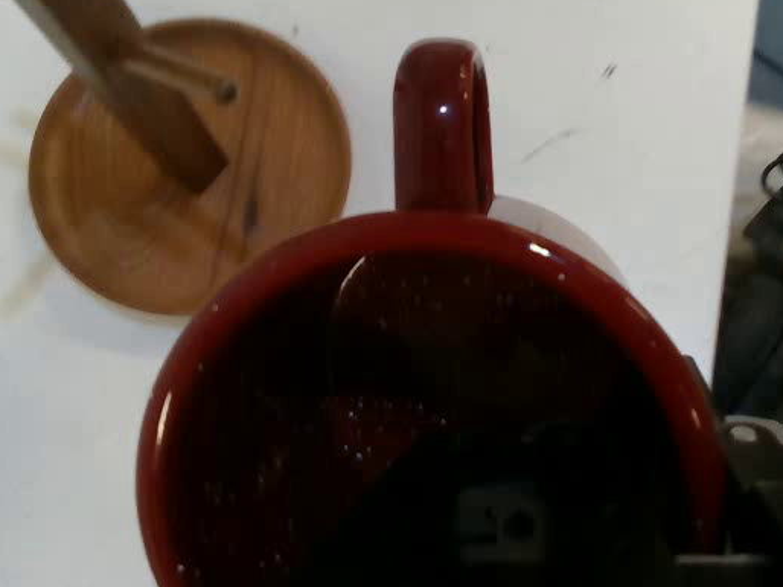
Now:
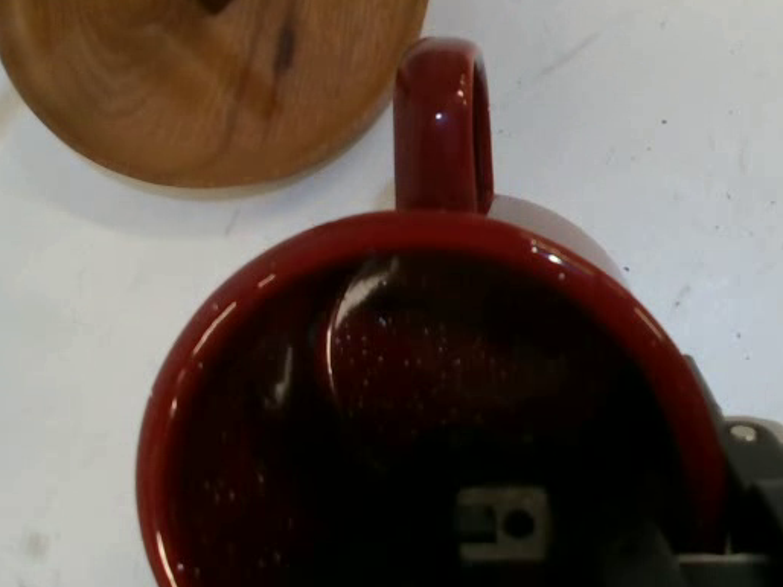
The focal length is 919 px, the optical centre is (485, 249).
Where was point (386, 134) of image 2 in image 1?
hidden
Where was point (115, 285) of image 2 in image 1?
[129, 395]
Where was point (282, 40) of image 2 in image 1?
[248, 209]
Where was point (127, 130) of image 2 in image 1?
[137, 280]
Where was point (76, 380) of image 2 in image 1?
[102, 469]
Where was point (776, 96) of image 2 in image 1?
[595, 222]
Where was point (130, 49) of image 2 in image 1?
[137, 223]
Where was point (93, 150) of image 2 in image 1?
[113, 296]
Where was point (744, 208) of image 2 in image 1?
hidden
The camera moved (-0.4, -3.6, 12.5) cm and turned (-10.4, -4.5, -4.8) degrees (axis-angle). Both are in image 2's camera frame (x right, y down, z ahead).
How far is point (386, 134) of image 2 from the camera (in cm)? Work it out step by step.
In image 1: hidden, so can't triangulate
Depth: about 31.9 cm
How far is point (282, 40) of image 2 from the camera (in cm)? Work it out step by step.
In image 1: (248, 209)
Lens distortion: small
Corrected for the turn = (248, 209) rotated by (10.4, 4.5, 4.8) degrees = (330, 24)
Parallax in x = 330 - 282 = 48 px
Pixels from centre = 330 - 485 = -155 px
Depth = (focal length * move right - pixels from centre * move ahead) / parallax = (919 * (-0.4) - (-155) * 12.5) / 48 = (-367.6 - (-1937.5)) / 48 = 1569.9 / 48 = 32.7 cm
